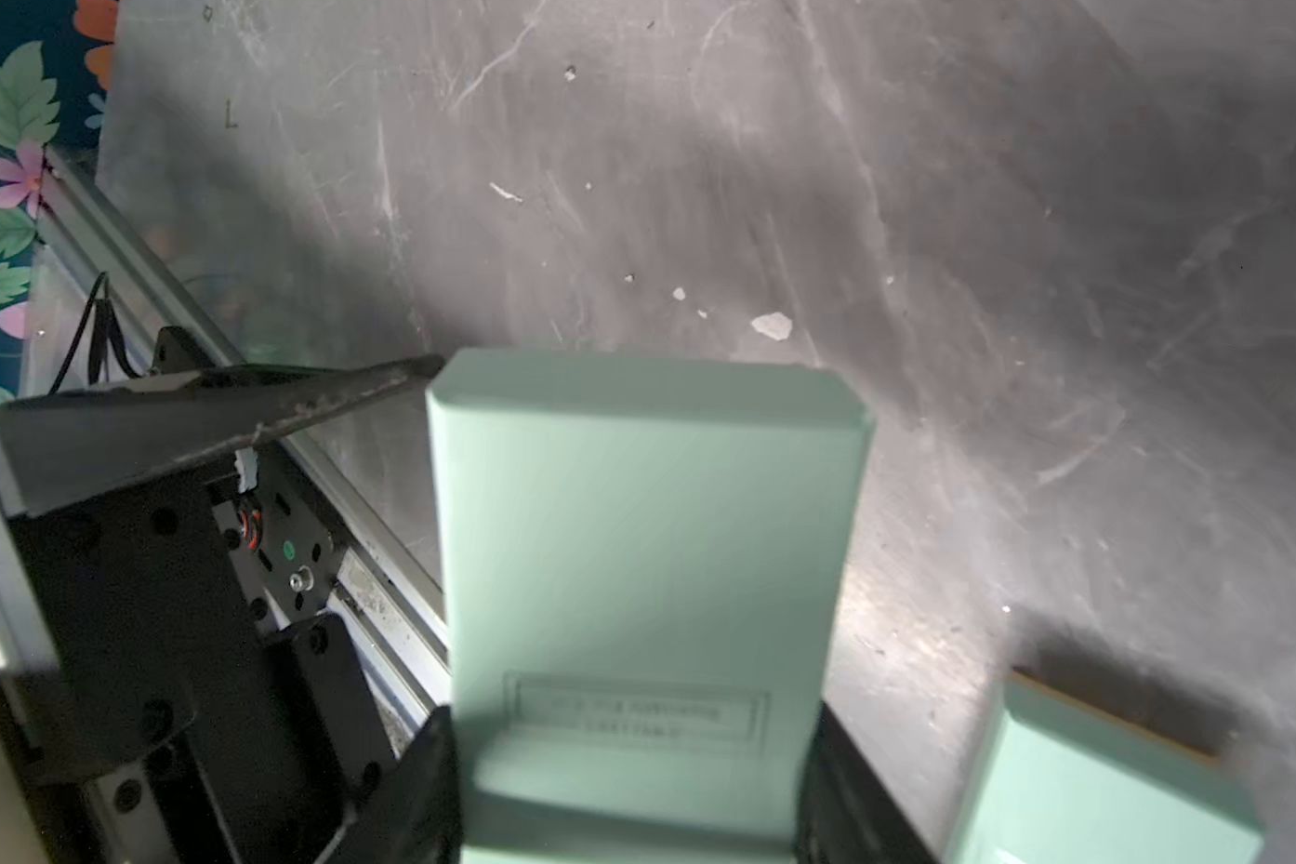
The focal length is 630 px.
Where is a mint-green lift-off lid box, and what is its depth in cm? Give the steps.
Pixel: (646, 490)
Edge pixels: (450, 624), (826, 650)
Size in the image = √((826 - 450)² + (650 - 624)²) = 377 px
Real size ≈ 5.1 cm
Depth = focal length × real size / size in the image = 630 × 5.1 / 377 = 8.5 cm
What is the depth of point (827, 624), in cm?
8.2
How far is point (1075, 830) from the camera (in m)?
0.15
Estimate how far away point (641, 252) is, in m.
0.23
